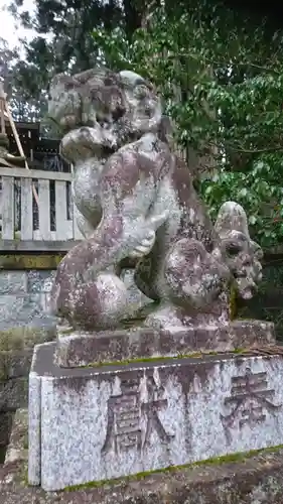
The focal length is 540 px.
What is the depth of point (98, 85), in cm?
188.1
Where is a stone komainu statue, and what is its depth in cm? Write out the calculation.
Location: (140, 214)
Edge pixels: (80, 75), (188, 325)
Apparent span = sqrt((188 - 80)^2 + (325 - 75)^2) = 272 px
Real span: about 94.4 cm
Depth = focal length * real span / apparent span = 540 * 94.4 / 272 = 187.4 cm
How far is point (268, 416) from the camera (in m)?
1.824
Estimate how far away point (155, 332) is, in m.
1.782
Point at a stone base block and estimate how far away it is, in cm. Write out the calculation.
Location: (158, 343)
Edge pixels: (55, 353), (273, 333)
Apparent span = sqrt((273 - 55)^2 + (353 - 333)^2) = 219 px
Real span: about 71.2 cm
Depth = focal length * real span / apparent span = 540 * 71.2 / 219 = 175.6 cm
